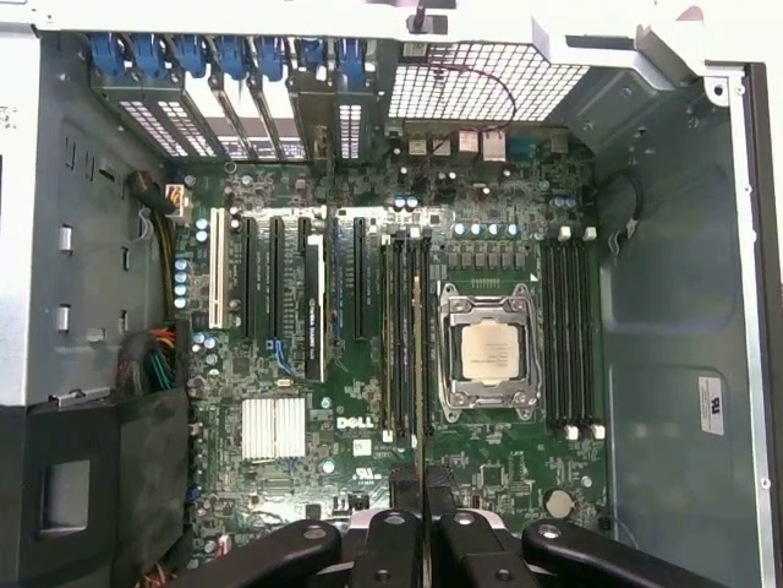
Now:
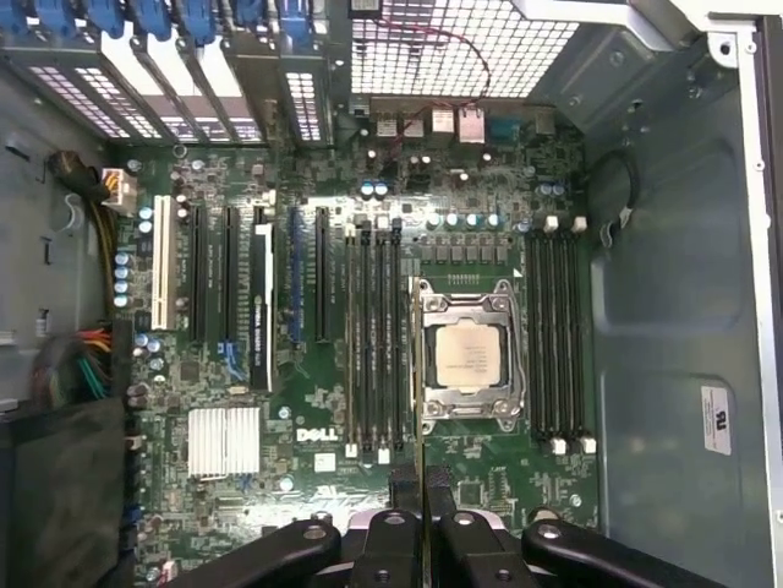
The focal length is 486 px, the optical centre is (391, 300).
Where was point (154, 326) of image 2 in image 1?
[211, 325]
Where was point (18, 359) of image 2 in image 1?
[107, 353]
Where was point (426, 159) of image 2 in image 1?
[452, 175]
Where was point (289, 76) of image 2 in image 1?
[341, 107]
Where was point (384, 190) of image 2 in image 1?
[415, 203]
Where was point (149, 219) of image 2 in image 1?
[205, 229]
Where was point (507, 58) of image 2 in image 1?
[528, 90]
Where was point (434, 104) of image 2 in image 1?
[462, 128]
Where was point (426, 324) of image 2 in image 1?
[452, 323]
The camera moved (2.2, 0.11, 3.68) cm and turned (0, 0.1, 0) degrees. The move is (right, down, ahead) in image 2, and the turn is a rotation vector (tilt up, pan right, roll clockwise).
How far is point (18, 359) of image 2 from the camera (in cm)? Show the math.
In image 1: (107, 353)
Lens distortion: small
With the camera's turn undone = (107, 353) rotated by (0, -0.1, 0) degrees = (106, 353)
Parallax in x = 106 - 18 = 88 px
Pixels from centre = 106 - 391 = -285 px
Depth = (focal length * move right - pixels from centre * move ahead) / parallax = (486 * 2.2 - (-285) * 3.68) / 88 = (1069.2 - (-1048.8)) / 88 = 2118 / 88 = 24.1 cm
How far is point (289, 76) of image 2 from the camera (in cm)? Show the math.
In image 1: (341, 107)
Lens distortion: small
With the camera's turn undone = (341, 107) rotated by (0, -0.1, 0) degrees = (340, 107)
Parallax in x = 340 - 289 = 51 px
Pixels from centre = 340 - 391 = -51 px
Depth = (focal length * move right - pixels from centre * move ahead) / parallax = (486 * 2.2 - (-51) * 3.68) / 51 = (1069.2 - (-187.68)) / 51 = 1256.88 / 51 = 24.6 cm
